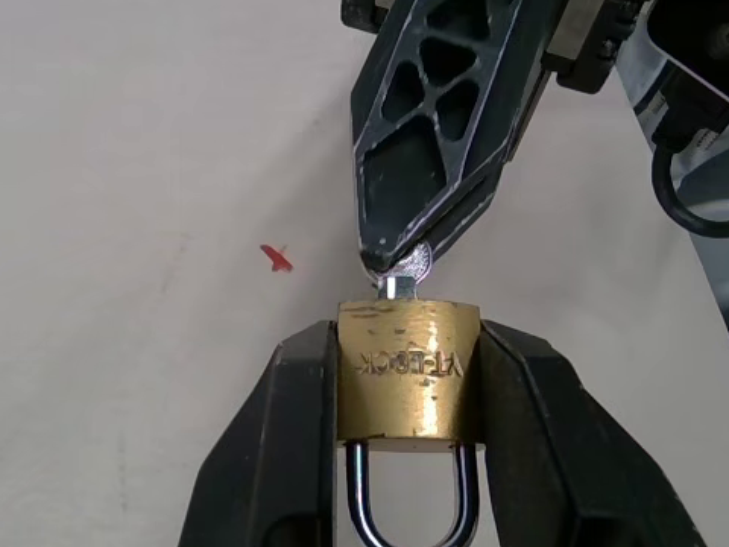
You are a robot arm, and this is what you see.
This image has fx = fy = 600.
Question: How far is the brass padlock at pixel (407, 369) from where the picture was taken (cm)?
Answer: 8.8 centimeters.

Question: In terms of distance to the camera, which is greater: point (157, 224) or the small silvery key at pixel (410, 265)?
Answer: Point (157, 224).

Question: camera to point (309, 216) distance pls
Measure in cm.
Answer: 23.4 centimeters.

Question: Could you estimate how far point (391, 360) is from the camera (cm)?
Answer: 8.9 centimeters.

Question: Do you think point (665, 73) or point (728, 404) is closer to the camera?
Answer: Point (665, 73).

